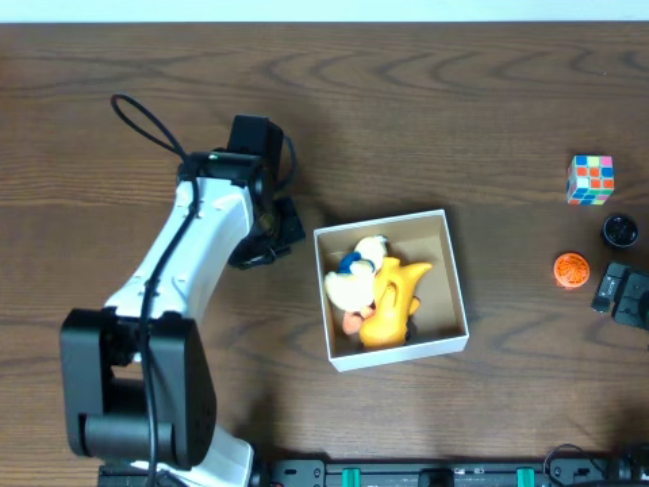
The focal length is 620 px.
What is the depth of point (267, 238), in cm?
73.5
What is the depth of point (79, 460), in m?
0.464
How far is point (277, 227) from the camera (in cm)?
74.6
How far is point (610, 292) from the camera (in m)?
0.744
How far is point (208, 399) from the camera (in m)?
0.489
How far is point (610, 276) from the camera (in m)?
0.739
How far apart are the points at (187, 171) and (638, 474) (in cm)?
57.7
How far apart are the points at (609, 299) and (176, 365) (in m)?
0.522
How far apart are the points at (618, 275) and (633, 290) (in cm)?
2.7
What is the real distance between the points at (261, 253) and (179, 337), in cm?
34.2
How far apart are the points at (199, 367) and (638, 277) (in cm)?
49.9
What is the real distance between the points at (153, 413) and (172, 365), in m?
0.041
